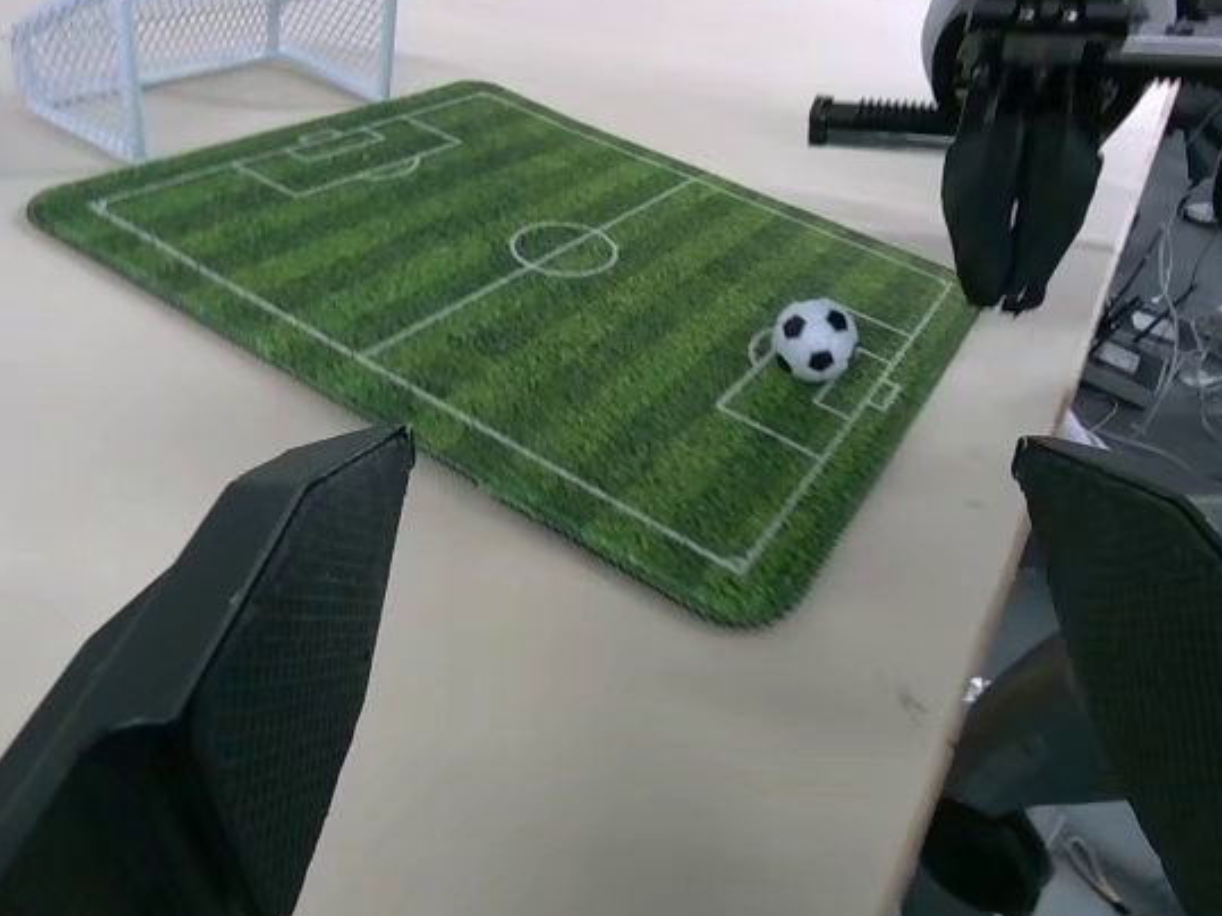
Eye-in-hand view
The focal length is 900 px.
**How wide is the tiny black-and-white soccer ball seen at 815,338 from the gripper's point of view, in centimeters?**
approx. 2.3 centimeters

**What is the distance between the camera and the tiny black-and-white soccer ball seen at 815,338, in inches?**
approx. 9.2 inches

